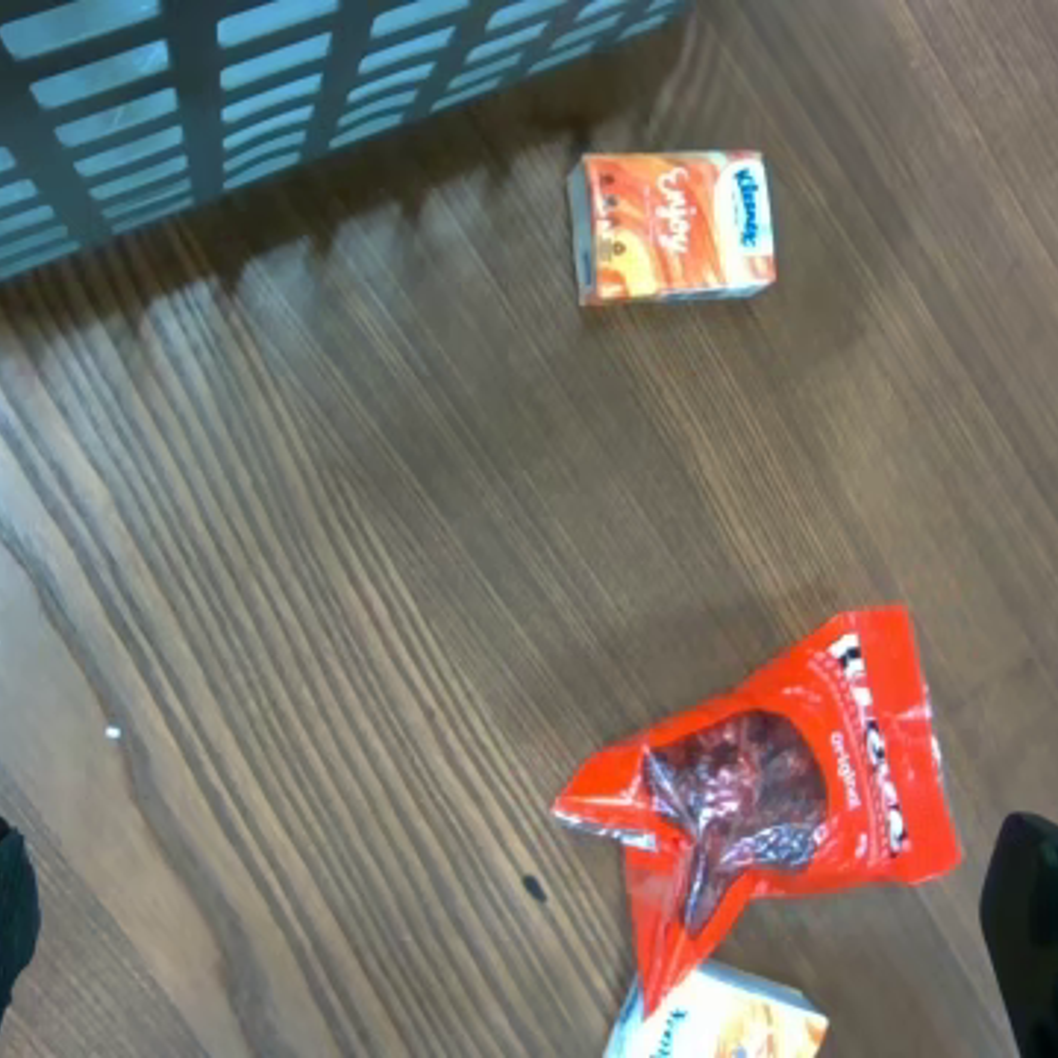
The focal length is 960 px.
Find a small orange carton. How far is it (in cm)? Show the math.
Location: (674, 245)
Opposite edges: (575, 230), (769, 219)
Span in the image = sqrt((769 - 575)^2 + (230 - 219)^2) = 194 px
True span: about 7.6 cm
Depth = focal length * true span / span in the image = 960 * 7.6 / 194 = 37.6 cm
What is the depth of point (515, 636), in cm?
36.9
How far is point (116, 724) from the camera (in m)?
0.336
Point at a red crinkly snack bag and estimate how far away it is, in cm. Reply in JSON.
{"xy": [774, 797], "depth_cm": 34.6}
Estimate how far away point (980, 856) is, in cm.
41.5
